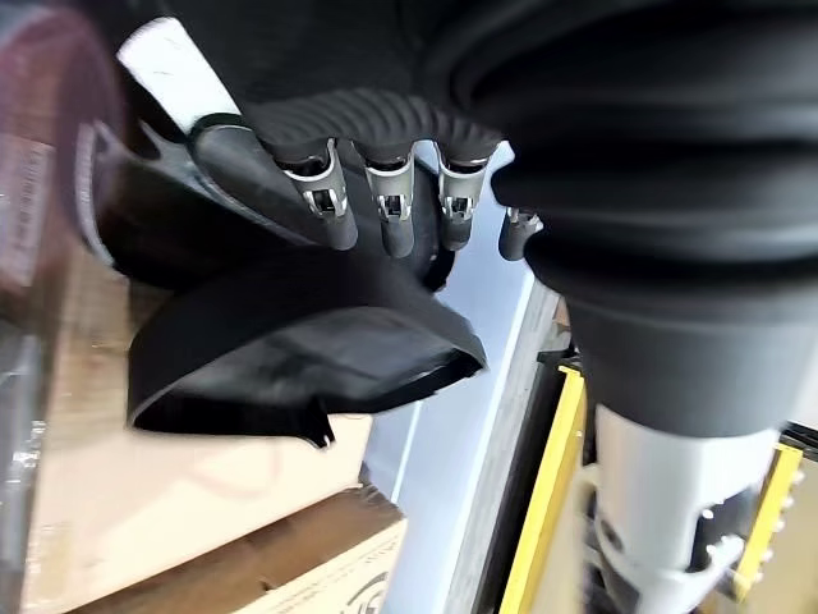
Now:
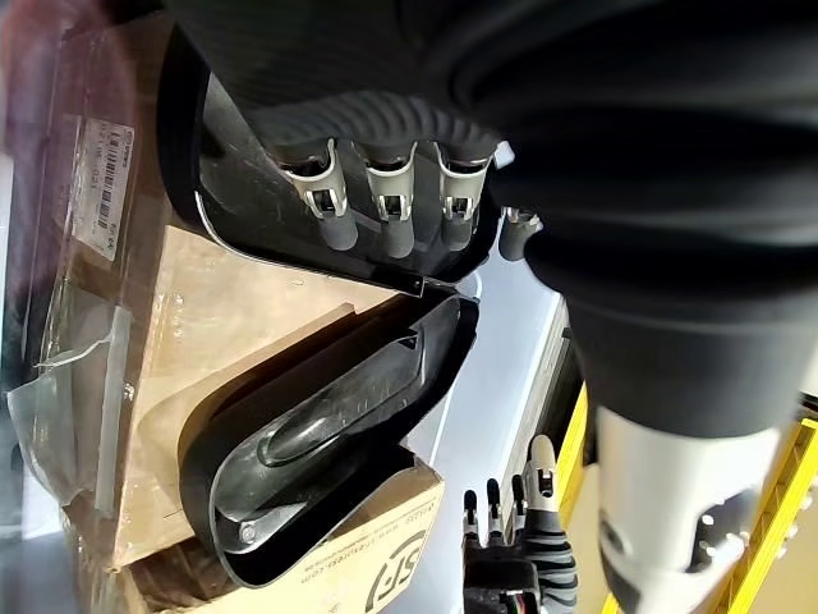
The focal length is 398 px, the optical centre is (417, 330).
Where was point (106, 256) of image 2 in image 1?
[21, 281]
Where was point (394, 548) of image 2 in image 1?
[352, 593]
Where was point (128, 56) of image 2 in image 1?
[52, 73]
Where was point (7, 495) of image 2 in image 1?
out of view
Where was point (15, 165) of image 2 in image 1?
out of view
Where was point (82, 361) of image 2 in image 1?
out of view
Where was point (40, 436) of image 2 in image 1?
out of view
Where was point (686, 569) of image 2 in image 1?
on the gripper
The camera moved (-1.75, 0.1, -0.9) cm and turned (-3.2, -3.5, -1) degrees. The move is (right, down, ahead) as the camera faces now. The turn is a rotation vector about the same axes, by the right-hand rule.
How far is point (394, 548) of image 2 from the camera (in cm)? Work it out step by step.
Same point in image 1: (352, 593)
Lens distortion: small
Corrected for the turn = (352, 593) rotated by (3.2, 3.5, 1) degrees = (374, 559)
Parallax in x = 374 - 394 = -20 px
Pixels from centre = 374 - 417 = -43 px
Depth = (focal length * move right - pixels from centre * move ahead) / parallax = (398 * (-1.75) - (-43) * (-0.9)) / (-20) = (-696.5 - 38.7) / (-20) = -735.2 / (-20) = 36.8 cm
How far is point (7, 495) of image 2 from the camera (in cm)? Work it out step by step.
Same point in image 1: out of view, so can't triangulate
Depth ≈ 40.1 cm
